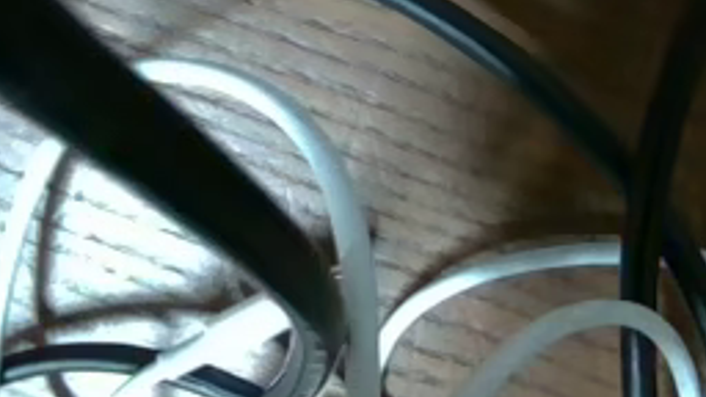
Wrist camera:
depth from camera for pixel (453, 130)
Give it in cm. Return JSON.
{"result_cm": 12.7}
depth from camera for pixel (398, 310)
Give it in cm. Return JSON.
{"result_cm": 13.5}
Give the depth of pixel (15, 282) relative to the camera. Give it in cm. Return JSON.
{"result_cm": 14.2}
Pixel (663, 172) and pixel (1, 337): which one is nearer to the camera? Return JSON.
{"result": "pixel (663, 172)"}
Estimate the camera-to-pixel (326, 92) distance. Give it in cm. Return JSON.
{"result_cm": 12.6}
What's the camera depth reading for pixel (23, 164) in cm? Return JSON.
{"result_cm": 13.5}
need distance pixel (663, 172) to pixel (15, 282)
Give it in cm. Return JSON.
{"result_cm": 9.9}
